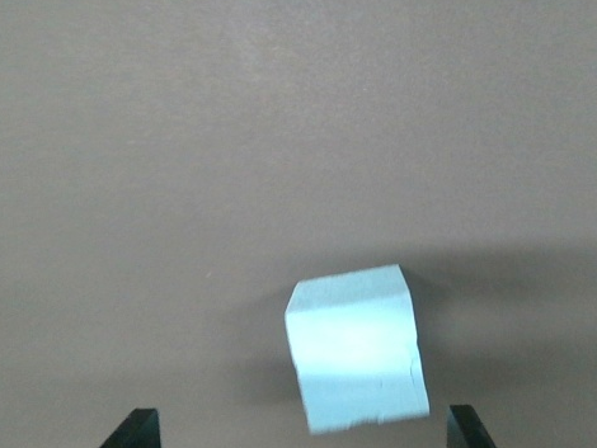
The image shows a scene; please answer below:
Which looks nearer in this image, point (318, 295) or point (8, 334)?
point (318, 295)

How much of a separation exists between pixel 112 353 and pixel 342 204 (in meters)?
0.164

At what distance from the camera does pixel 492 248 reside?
263mm

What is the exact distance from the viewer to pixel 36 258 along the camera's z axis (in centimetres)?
29.8

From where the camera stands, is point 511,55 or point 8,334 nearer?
point 511,55

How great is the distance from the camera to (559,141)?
0.831ft

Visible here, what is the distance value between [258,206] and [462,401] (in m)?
0.163

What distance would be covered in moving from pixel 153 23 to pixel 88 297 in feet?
0.521

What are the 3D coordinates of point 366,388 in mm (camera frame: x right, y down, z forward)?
(31, 75, 216)

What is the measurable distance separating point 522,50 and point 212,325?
22.7 cm

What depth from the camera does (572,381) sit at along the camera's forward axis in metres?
0.265

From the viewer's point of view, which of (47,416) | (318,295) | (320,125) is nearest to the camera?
(318,295)

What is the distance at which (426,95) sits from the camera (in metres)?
0.260

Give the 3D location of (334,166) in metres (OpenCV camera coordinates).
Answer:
(0.020, -0.031, 0.270)

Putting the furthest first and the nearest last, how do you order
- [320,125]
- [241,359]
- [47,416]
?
1. [47,416]
2. [241,359]
3. [320,125]

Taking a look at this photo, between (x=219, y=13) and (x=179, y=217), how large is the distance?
11.2 centimetres

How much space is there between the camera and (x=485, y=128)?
258 mm

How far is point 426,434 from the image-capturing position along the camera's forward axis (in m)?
0.279

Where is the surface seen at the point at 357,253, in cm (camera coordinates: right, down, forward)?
(3.3, 1.7, 27.3)

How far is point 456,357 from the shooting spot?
27.2 cm

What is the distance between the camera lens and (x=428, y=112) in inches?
10.26

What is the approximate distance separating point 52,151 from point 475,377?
0.273 meters
